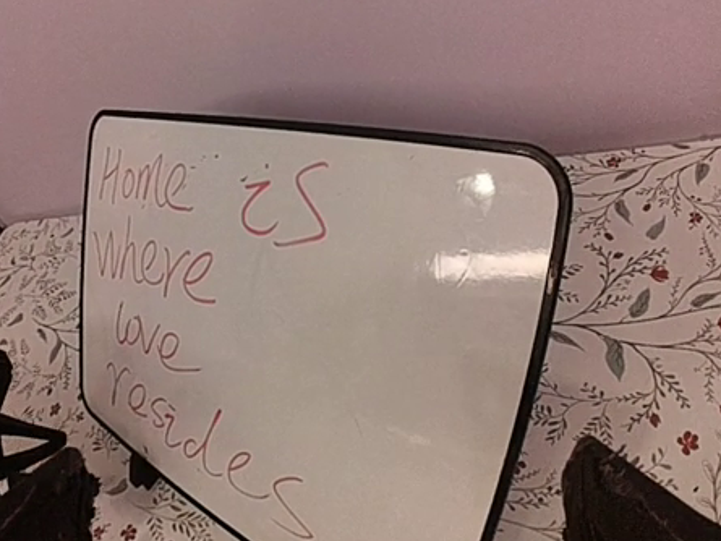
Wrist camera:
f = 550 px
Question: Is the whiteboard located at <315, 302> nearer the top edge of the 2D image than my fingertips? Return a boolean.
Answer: True

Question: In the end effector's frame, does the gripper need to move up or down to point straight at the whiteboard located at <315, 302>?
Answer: Down

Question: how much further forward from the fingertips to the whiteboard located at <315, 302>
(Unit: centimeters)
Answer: ~19.0 cm

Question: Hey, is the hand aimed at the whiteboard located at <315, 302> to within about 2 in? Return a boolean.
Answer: False

